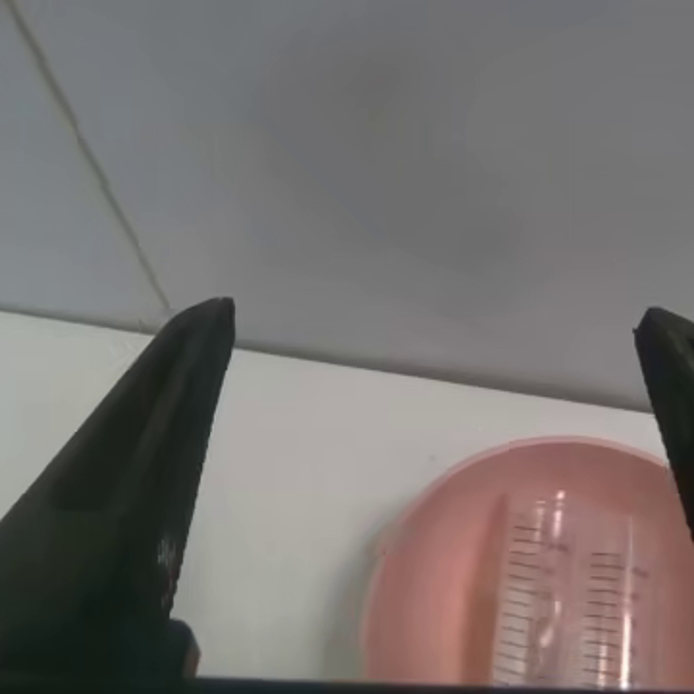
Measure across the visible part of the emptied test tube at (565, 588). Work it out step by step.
Actual size ≈ 6.0 cm
Opposite edges: (499, 586), (649, 592)
Apparent size = sqrt((649 - 499)^2 + (592 - 586)^2) = 150 px
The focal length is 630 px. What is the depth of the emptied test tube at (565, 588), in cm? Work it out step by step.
Depth = focal length * actual size / apparent size = 630 * 6.0 / 150 = 25.2 cm
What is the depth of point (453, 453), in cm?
31.5
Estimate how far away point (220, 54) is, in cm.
20.6
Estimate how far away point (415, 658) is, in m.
0.22
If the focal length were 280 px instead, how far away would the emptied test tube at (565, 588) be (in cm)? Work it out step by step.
Depth = focal length * actual size / apparent size = 280 * 6.0 / 150 = 11.2 cm
